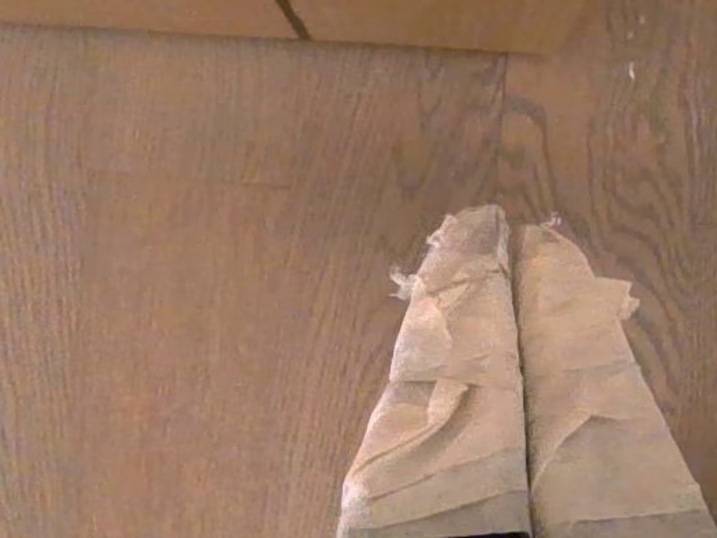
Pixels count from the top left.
1. dist the spot at pixel (221, 515) to the spot at pixel (180, 398), in cm? Roughly is fine. Leave out the unit.
8
2. the depth at the spot at pixel (322, 123), in cm? Roughly is fine. Leave out the unit.
58
3. camera to the spot at pixel (324, 115) distance pls
Answer in cm. Roughly is fine. Leave out the unit.
58
4. What is the distance between the camera and the spot at pixel (204, 475), in cm? Roughly is fine. Leave out the unit.
59
5. In the actual world, the spot at pixel (241, 131) is how far from the spot at pixel (204, 475), in cm? Roughly is fine. Leave out the unit.
23
